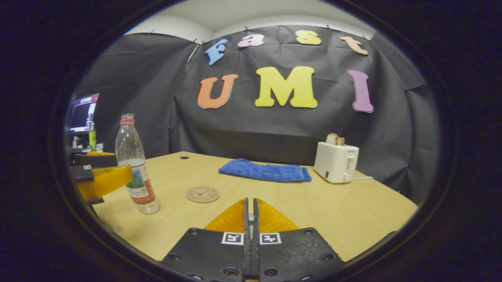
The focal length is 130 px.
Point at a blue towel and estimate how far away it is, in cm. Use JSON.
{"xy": [239, 167], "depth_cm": 56.3}
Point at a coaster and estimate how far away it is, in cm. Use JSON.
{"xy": [202, 194], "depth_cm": 32.5}
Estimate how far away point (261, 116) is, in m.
0.706
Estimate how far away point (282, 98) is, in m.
0.643
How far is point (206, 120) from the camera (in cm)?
81.5
